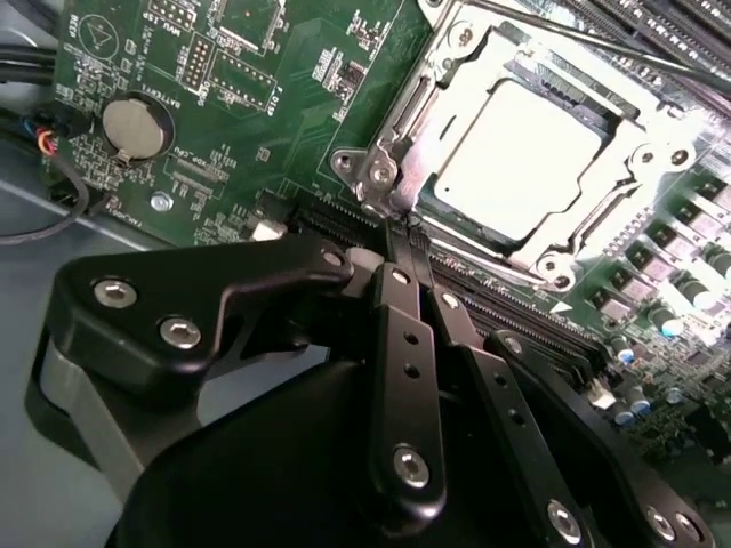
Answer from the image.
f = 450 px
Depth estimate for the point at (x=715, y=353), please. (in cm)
about 18.7 centimetres
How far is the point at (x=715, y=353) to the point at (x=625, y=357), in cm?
about 4.3 centimetres
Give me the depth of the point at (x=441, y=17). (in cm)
about 12.8 centimetres
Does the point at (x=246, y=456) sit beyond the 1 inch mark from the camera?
yes
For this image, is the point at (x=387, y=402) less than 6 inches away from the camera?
yes
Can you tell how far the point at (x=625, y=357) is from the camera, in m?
about 0.180 metres
